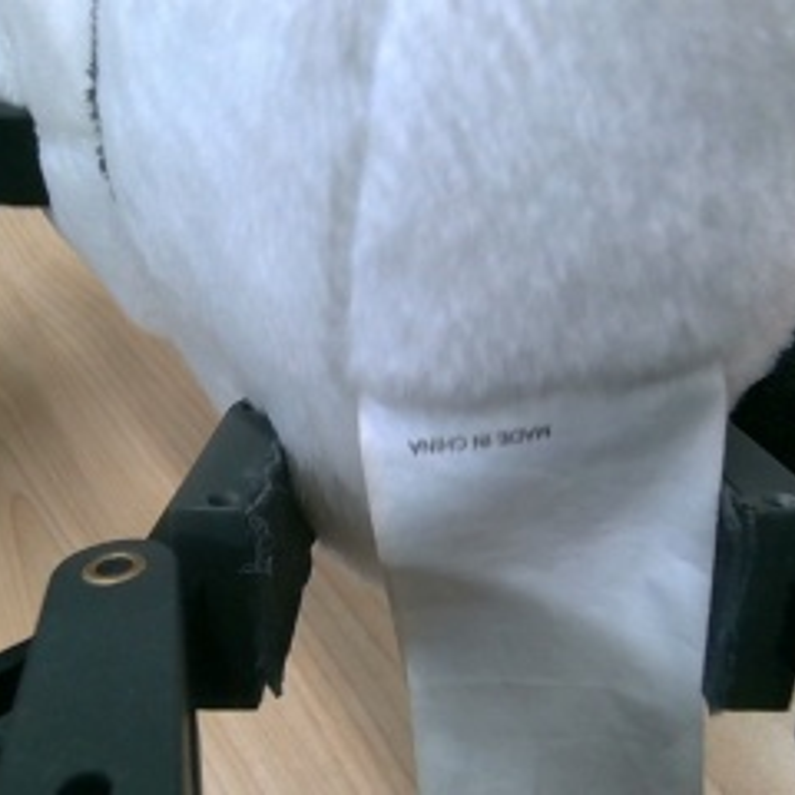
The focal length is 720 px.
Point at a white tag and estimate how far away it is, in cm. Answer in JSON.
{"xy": [541, 498], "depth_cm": 7.2}
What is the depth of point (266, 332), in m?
0.08
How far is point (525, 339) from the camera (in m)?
0.07
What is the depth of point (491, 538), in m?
0.07
